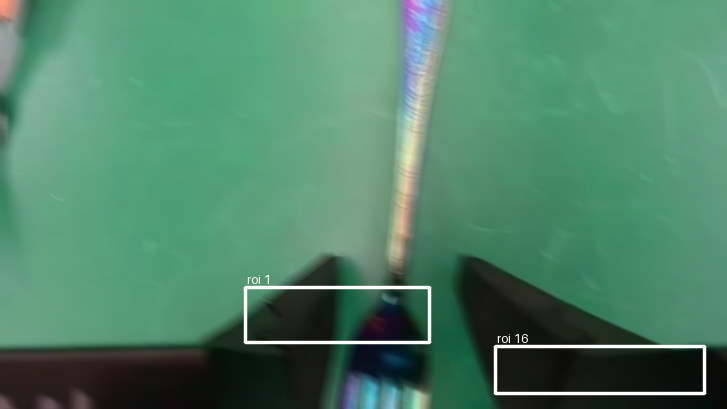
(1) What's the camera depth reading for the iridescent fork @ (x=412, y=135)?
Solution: Roughly 105 mm.
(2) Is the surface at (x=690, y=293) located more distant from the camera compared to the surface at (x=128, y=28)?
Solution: No.
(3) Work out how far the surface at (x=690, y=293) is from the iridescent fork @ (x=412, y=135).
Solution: Roughly 81 mm.
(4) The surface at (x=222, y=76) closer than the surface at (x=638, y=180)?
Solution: No.
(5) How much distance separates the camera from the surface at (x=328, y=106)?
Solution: Roughly 110 mm.
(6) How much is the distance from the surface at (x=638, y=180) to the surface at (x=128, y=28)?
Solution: Roughly 164 mm.
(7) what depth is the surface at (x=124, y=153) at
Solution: Roughly 117 mm.
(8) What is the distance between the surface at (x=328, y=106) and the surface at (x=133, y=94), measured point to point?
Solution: Roughly 66 mm.
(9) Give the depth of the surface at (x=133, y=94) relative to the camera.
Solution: Roughly 119 mm.
